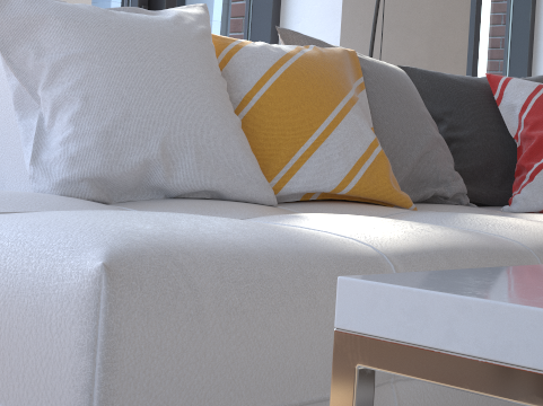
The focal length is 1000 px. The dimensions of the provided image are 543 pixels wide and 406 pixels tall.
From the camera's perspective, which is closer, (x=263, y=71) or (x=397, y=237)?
(x=397, y=237)

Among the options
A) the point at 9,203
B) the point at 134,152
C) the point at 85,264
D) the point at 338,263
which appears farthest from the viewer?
the point at 134,152

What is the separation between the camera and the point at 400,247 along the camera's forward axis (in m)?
1.43

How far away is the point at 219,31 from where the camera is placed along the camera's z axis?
14.1 ft

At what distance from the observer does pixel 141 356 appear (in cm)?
101

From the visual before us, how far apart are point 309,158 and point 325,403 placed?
3.15 ft

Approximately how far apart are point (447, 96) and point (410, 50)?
1659 mm

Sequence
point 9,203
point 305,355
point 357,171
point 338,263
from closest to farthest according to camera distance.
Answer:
1. point 305,355
2. point 338,263
3. point 9,203
4. point 357,171

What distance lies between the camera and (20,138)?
1890 millimetres

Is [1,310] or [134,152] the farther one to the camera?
[134,152]

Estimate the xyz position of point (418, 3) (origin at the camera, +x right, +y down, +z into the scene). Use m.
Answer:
(0.67, -0.91, 4.57)

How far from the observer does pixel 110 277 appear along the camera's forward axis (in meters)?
1.00

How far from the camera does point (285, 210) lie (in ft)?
6.48

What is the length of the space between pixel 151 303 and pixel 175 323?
4 centimetres

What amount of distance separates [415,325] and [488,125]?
7.72ft

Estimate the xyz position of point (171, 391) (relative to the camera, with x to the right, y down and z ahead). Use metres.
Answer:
(-0.10, 0.20, 1.04)

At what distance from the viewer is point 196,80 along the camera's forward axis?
194 cm

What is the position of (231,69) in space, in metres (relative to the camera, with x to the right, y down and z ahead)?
(-0.09, -0.29, 2.18)

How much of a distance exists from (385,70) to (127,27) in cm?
88

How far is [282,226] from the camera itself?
1.43 meters

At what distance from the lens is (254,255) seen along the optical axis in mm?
1180

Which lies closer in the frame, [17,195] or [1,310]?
[1,310]

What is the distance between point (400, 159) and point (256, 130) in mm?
500
